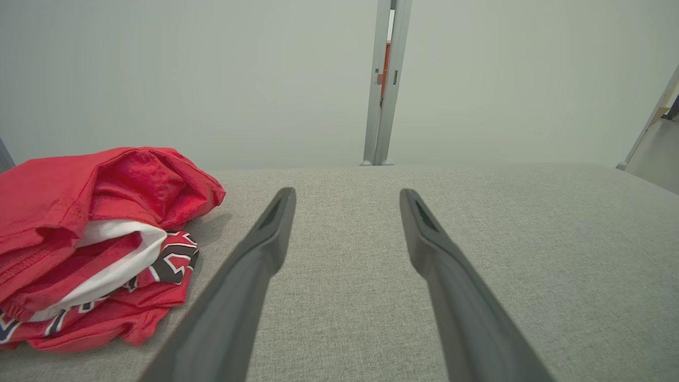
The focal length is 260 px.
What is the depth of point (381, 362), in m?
0.188
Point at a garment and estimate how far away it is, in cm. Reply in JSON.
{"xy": [79, 233], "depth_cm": 15.4}
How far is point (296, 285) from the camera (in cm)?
23.7
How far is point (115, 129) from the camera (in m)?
0.646
